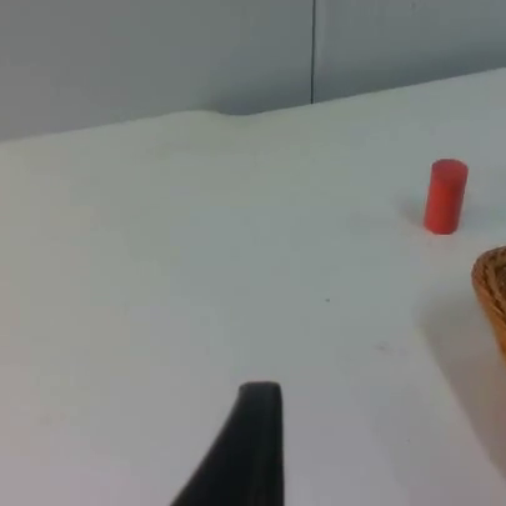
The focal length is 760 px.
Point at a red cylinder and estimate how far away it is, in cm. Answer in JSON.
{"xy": [449, 171], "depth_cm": 64.0}
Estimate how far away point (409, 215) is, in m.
0.69
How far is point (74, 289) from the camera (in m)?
0.61
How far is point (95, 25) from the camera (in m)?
0.74
